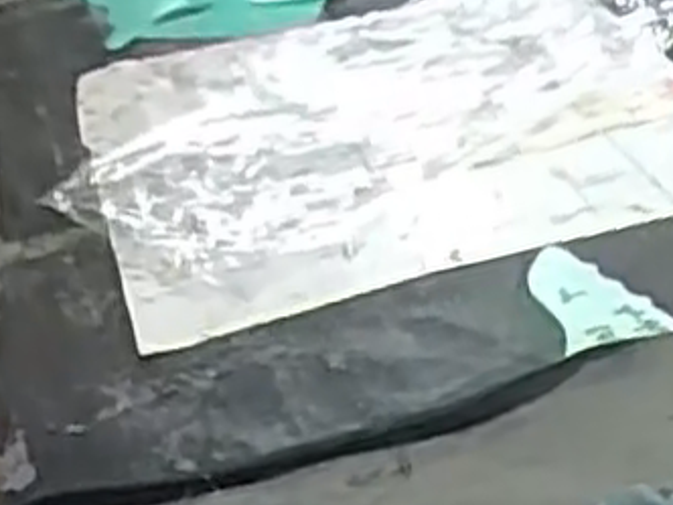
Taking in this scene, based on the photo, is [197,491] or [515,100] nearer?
[197,491]

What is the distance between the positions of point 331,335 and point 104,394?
96 mm

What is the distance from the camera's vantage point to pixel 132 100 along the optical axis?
0.81 m

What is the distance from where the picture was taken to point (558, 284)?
1.857 ft

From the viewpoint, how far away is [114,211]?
0.67 meters

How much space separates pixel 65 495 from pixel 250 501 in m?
0.07

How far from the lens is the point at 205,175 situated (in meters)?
0.70

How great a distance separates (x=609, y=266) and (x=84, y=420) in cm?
23.0

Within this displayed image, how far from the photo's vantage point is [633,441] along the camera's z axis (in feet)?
1.57

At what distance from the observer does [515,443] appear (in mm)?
487

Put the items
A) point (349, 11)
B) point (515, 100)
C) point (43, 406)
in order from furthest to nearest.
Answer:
point (349, 11) → point (515, 100) → point (43, 406)

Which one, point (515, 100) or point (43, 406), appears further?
point (515, 100)

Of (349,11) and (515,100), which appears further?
(349,11)

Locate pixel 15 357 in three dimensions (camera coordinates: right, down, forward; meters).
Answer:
(-0.144, 0.048, 0.613)

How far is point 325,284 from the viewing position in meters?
0.59

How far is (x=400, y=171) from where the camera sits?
648mm

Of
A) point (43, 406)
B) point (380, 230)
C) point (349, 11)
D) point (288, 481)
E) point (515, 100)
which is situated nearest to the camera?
point (288, 481)

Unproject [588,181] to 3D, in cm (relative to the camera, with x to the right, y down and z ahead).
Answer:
(12.3, -3.5, 64.7)

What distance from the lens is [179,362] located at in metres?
0.56

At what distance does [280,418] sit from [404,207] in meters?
0.16

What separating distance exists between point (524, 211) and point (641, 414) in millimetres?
155

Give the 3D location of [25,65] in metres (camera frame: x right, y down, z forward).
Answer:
(-0.217, -0.130, 0.966)
